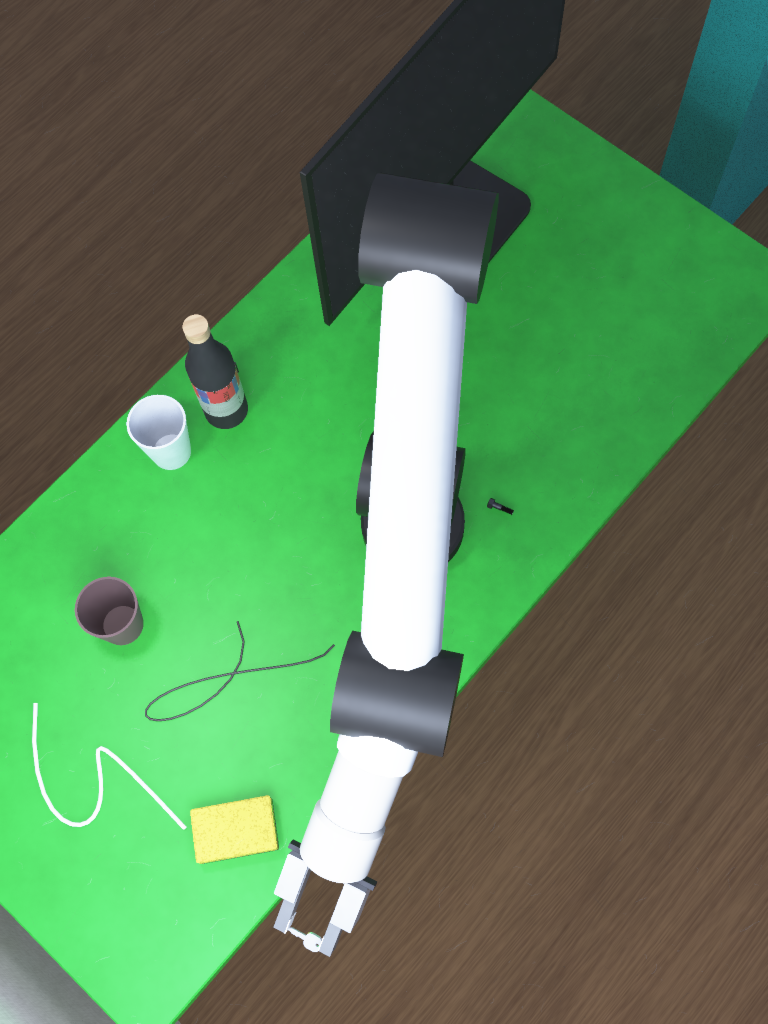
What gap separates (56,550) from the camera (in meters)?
1.577

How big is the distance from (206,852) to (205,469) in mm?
495

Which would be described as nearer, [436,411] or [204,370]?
[436,411]

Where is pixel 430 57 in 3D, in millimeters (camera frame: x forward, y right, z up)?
(1345, 52, 505)

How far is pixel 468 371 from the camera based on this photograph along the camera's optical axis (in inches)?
64.78

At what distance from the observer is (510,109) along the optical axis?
1658mm

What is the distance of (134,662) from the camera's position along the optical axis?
1522 millimetres

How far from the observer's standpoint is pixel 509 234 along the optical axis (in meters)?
1.707

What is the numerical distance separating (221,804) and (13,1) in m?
2.159

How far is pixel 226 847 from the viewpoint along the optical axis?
1416 mm

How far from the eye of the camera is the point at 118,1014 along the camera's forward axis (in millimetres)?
1382

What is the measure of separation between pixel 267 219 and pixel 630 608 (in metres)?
1.118

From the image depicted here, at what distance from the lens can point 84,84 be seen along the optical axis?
8.912 ft

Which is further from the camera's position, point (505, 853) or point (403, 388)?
point (505, 853)

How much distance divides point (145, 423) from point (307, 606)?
0.319 m

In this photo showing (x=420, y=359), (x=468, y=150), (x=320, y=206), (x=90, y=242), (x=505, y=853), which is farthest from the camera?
(x=90, y=242)

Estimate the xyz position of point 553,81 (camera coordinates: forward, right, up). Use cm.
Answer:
(267.5, 37.5, 95.2)
